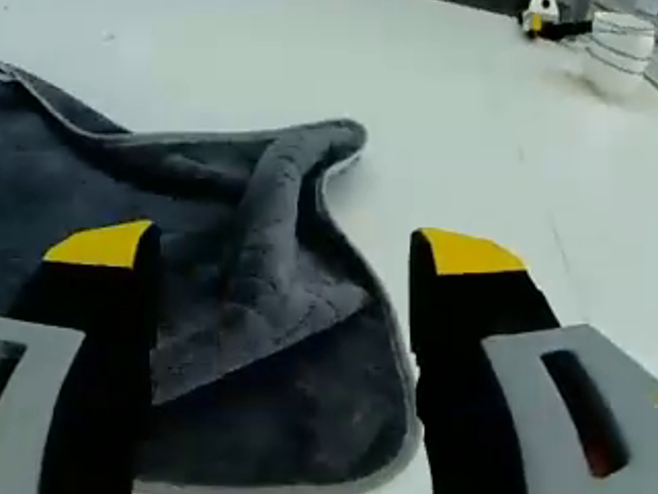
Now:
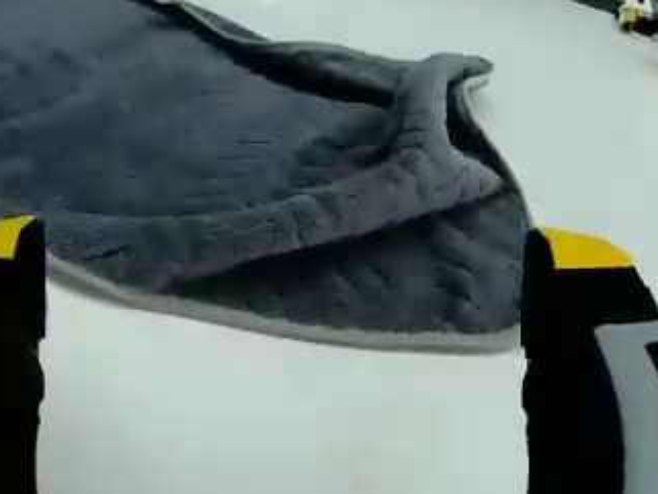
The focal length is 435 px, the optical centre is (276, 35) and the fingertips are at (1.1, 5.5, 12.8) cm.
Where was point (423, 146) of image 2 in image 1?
[266, 273]
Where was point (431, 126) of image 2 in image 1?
[277, 243]
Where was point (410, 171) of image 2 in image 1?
[252, 308]
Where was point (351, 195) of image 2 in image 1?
[189, 345]
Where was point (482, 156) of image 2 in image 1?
[344, 264]
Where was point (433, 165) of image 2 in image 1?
[278, 296]
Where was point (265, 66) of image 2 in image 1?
[105, 161]
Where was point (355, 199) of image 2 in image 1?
[193, 350]
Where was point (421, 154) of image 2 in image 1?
[264, 285]
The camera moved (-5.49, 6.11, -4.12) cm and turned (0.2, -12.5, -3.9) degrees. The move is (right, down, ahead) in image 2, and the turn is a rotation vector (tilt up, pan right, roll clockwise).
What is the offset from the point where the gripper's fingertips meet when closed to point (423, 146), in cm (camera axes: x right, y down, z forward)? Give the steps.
Match in image 1: (266, 273)
Lens distortion: too large to triangulate
Estimated depth: about 21.0 cm
Right of the camera: about 7.6 cm
Down from the camera: about 5.7 cm
Offset = (right, down, depth) - fingertips = (7.6, 5.7, 21.0) - (1.1, 5.5, 12.8) = (6.5, 0.2, 8.2) cm
Would the fingertips close on that exact spot? no
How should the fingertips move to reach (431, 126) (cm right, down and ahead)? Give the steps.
Match in image 1: (277, 243)
Lens distortion: too large to triangulate
Estimated depth: about 22.5 cm
Right of the camera: about 8.5 cm
Down from the camera: about 5.0 cm
Offset = (right, down, depth) - fingertips = (8.5, 5.0, 22.5) - (1.1, 5.5, 12.8) = (7.4, -0.5, 9.7) cm
Would the fingertips close on that exact spot? no
